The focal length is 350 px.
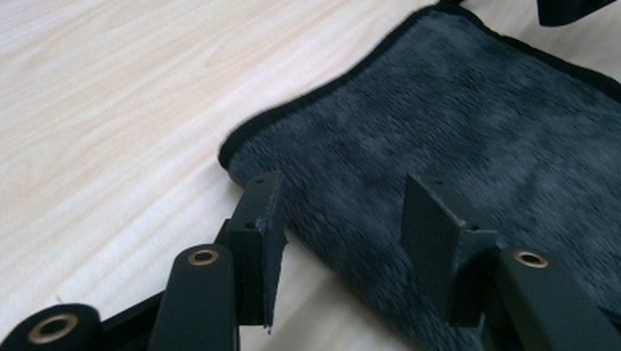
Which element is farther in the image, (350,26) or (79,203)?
(350,26)

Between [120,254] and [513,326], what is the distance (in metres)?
0.143

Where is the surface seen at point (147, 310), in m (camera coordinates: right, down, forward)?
(-0.031, 0.026, 0.067)

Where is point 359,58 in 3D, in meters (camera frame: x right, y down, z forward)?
(0.031, -0.074, 0.217)

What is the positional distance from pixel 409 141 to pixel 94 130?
0.525 ft

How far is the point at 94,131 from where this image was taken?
0.176 metres

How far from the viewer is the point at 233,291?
61 millimetres

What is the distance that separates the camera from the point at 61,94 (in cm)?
18.7

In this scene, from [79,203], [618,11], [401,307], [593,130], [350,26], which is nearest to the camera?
[401,307]

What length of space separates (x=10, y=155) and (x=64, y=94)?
41 mm

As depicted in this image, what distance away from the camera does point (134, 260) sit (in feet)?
0.473

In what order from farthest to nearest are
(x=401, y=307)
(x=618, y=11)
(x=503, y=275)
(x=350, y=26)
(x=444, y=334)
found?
(x=618, y=11), (x=350, y=26), (x=401, y=307), (x=444, y=334), (x=503, y=275)

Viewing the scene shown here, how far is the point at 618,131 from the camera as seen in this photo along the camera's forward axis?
18.2 cm

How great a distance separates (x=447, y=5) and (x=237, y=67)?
14.9cm

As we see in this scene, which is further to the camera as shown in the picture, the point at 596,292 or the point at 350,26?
the point at 350,26

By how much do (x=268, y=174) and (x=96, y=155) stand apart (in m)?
0.112

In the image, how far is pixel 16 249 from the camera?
0.471ft

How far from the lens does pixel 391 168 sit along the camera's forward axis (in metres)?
0.166

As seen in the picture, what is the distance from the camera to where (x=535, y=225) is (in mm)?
153

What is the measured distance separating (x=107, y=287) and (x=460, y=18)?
249mm

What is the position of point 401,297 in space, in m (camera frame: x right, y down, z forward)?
(0.034, 0.046, 0.128)

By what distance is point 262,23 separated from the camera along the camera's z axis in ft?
0.749
